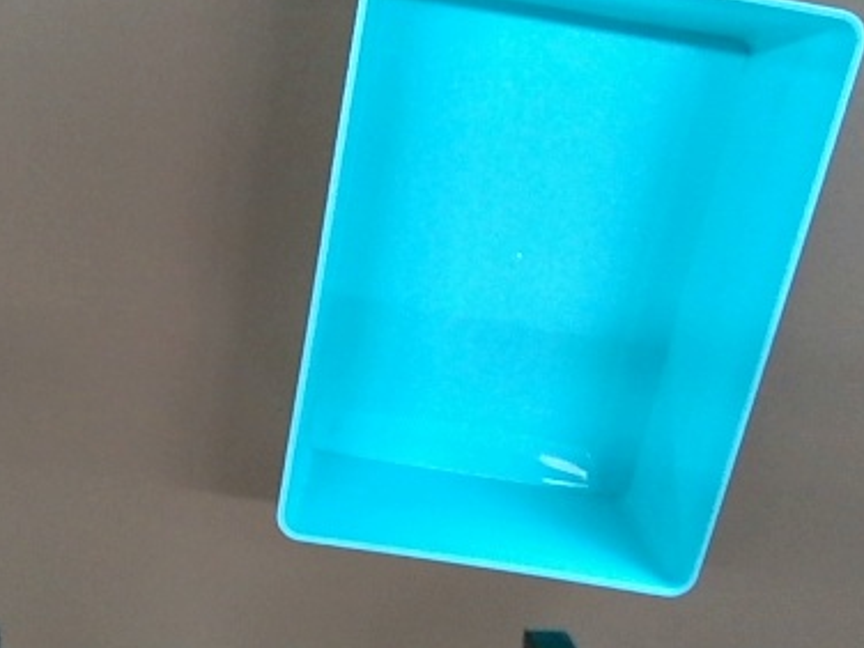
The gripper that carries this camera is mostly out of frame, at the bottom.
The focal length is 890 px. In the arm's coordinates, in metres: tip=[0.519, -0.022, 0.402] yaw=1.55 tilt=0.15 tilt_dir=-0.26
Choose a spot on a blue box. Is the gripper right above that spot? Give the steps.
Blue box: pixel (584, 152)
Spot straight below the gripper: (326, 251)
Offset right in the picture: about 0.157 m
Offset up in the picture: about 0.060 m
Picture right, in the arm's axes = (cos(yaw), sin(yaw)) = (cos(1.55), sin(1.55)) = (0.021, 1.000)
Picture up, in the arm's axes = (-sin(yaw), cos(yaw)) = (-1.000, 0.021)
Move = offset right * picture right + offset up * picture up = 0.157 * (0.021, 1.000) + 0.060 * (-1.000, 0.021) = (-0.057, 0.158) m
New position = tip + move = (0.519, -0.022) + (-0.057, 0.158) = (0.462, 0.136) m
Length of the move = sqrt((-0.057)^2 + 0.158^2) = 0.168 m
Lined up (within 0.02 m)? 0.168 >= 0.02, so no
